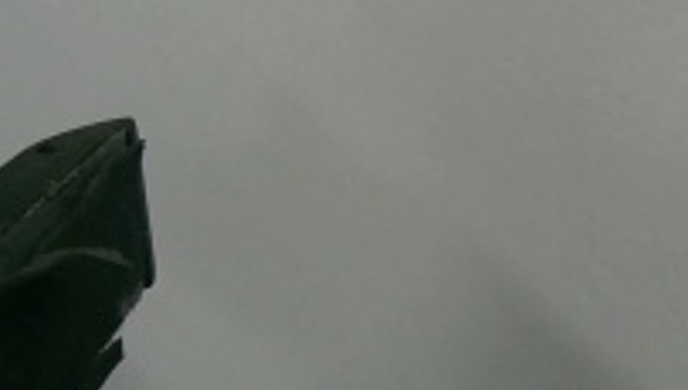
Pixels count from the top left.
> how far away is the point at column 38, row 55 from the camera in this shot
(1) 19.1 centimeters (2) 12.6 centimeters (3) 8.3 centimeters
(1)
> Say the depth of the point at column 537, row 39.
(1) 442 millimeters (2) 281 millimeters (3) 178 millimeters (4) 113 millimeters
(3)
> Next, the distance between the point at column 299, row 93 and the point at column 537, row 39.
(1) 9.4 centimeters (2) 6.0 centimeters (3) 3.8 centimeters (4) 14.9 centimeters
(2)
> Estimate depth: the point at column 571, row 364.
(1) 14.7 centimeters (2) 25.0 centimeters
(1)
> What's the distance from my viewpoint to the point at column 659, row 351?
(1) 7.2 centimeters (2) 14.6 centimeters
(2)
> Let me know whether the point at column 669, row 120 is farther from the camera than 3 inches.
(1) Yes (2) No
(1)
